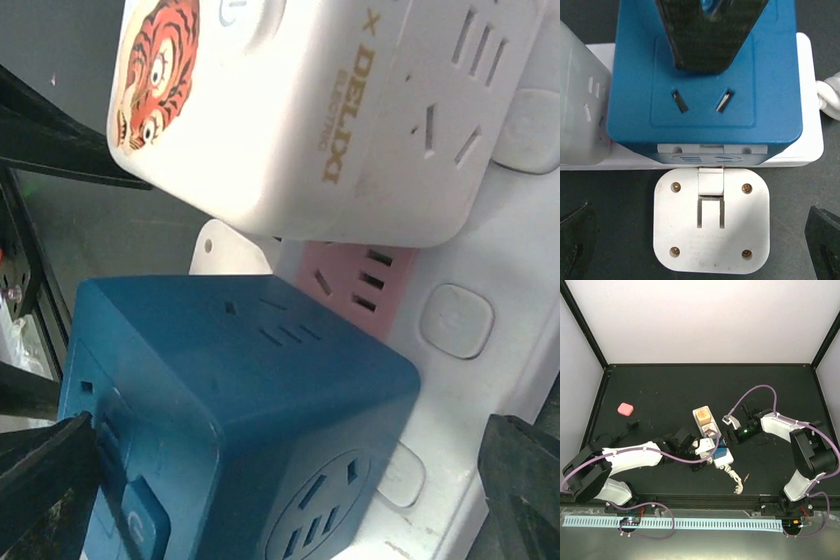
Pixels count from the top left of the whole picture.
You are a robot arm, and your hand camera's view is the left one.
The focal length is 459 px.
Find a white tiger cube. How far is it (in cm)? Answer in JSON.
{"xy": [296, 104], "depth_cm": 5.7}
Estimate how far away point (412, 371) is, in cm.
10.5
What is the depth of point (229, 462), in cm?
6.6
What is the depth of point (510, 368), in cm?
9.5
